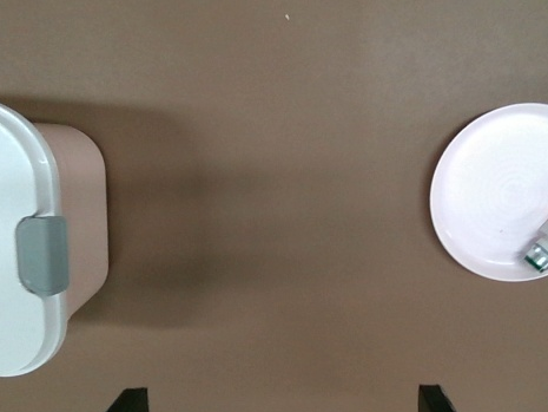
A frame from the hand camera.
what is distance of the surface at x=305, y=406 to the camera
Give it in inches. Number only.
21.5
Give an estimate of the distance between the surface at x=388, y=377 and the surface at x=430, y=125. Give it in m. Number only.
0.294
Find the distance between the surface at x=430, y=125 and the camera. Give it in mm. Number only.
466
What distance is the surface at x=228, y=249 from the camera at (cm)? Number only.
52.4
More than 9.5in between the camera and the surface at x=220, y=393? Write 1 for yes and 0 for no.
1
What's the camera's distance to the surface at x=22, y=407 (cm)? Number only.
60.5
